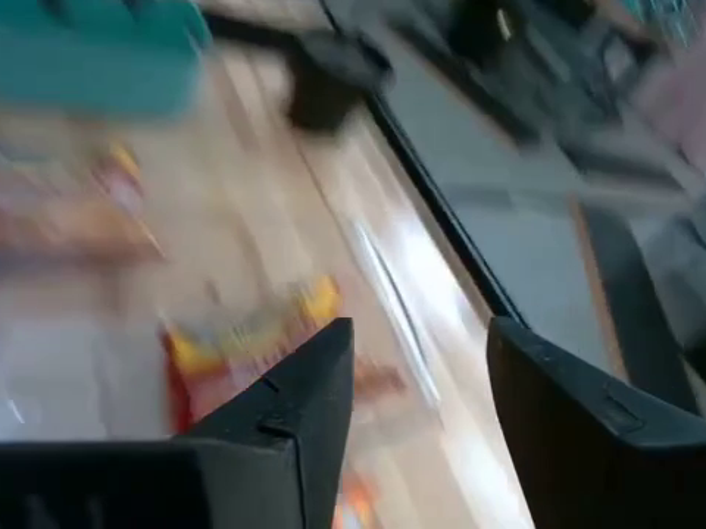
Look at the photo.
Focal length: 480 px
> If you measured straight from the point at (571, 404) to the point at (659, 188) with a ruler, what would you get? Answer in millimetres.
Approximately 3972 millimetres
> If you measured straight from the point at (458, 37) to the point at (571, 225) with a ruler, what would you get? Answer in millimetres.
Approximately 1686 millimetres
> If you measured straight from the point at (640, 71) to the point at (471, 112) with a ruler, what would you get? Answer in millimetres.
Approximately 1231 millimetres
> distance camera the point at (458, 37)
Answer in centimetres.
Approximately 330.6 centimetres
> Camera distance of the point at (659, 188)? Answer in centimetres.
Approximately 332.9 centimetres
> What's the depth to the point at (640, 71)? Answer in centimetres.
Approximately 297.0 centimetres
